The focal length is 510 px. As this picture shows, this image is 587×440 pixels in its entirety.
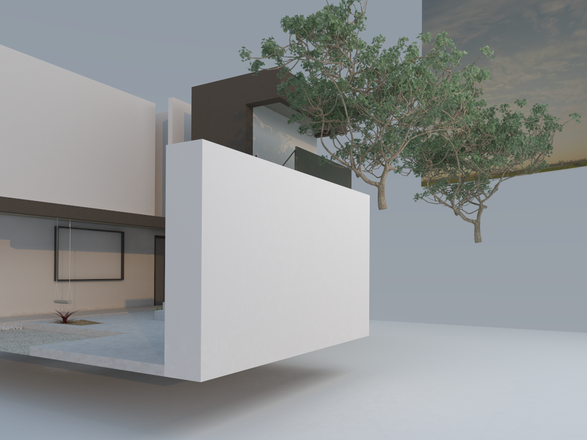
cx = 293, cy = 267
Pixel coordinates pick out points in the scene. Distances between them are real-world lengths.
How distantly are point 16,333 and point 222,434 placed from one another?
504 cm

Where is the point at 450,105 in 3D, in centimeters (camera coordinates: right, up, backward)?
(348, 360, -1125)

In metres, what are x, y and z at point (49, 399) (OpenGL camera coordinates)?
(-3.23, -1.74, -6.69)

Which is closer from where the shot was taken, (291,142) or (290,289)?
(290,289)

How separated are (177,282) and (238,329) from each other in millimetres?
844

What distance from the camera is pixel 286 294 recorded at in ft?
20.5

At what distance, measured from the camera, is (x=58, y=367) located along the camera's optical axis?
8.87 metres

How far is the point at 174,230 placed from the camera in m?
5.09

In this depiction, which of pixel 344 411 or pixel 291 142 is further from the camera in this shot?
pixel 291 142

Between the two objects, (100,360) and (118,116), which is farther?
(118,116)

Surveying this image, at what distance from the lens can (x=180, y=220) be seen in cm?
505

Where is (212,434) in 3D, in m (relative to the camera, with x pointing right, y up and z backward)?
(-0.85, -1.75, -5.31)

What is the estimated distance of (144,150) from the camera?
14.2 meters

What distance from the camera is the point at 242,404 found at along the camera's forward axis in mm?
6492

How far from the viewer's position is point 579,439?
5.21m

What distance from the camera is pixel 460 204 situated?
15712 millimetres

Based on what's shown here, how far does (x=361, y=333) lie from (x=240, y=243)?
3513mm

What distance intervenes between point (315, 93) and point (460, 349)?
6.27 m

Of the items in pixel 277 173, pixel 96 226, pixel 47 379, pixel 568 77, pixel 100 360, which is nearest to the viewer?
pixel 100 360

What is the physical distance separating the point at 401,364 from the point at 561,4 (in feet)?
55.1

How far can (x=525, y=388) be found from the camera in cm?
752

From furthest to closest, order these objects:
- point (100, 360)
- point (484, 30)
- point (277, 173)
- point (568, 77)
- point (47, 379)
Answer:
point (484, 30) → point (568, 77) → point (47, 379) → point (277, 173) → point (100, 360)

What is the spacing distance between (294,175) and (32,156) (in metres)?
7.81
